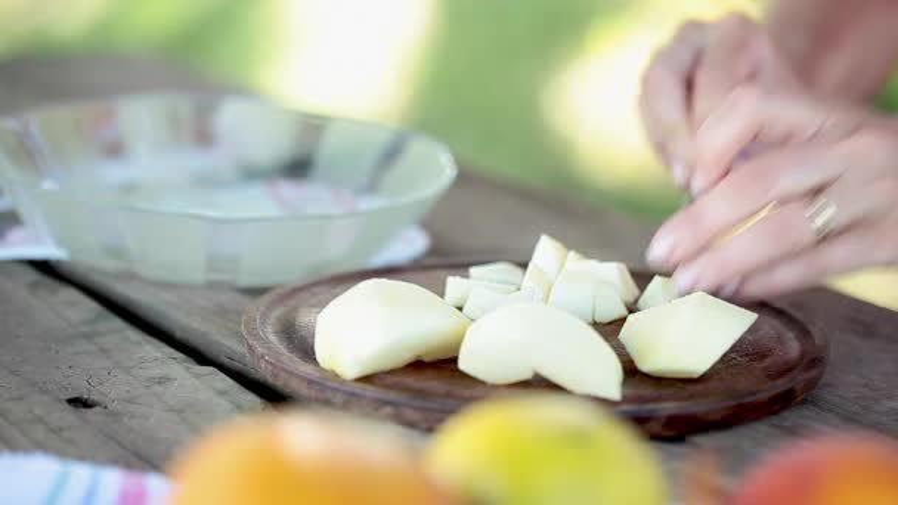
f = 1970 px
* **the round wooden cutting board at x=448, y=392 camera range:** 84.8 cm.
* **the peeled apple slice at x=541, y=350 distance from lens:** 84.4 cm.
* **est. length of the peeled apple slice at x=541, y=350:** 6.8 cm.
